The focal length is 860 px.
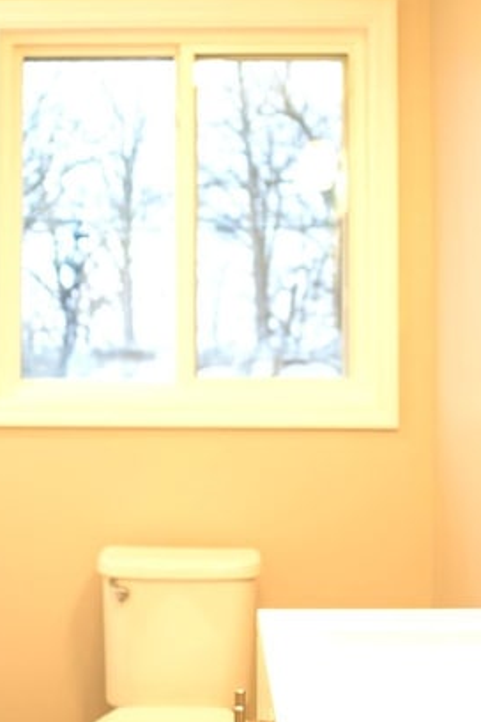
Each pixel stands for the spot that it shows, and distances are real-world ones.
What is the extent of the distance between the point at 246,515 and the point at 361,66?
1.24m

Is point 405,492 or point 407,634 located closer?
point 407,634

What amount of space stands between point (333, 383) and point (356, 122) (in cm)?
71

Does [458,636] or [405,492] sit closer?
[458,636]

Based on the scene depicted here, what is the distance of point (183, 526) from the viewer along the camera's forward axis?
2.25m

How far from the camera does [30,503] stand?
224 centimetres

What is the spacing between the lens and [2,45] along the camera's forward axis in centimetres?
235

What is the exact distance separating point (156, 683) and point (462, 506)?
0.84m

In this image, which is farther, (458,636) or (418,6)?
(418,6)

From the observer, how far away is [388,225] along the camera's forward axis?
229cm

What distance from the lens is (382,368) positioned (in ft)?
7.49

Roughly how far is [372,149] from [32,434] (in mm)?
1176

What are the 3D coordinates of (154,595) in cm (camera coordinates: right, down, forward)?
(-21, 56, 205)

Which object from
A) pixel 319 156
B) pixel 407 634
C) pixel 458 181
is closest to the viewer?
pixel 407 634

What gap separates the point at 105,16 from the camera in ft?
7.57

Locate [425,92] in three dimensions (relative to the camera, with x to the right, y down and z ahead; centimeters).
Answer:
(49, -71, 233)

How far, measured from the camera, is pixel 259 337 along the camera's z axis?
7.85 ft

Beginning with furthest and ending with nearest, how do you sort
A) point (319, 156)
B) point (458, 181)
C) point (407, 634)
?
point (319, 156), point (458, 181), point (407, 634)

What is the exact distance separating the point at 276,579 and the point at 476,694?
4.02ft

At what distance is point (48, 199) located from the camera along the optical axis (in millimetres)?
2413

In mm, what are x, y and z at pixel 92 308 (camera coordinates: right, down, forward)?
(-414, -144, 2395)

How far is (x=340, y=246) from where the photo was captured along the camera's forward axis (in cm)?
241

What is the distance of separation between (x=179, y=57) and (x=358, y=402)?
3.46 feet
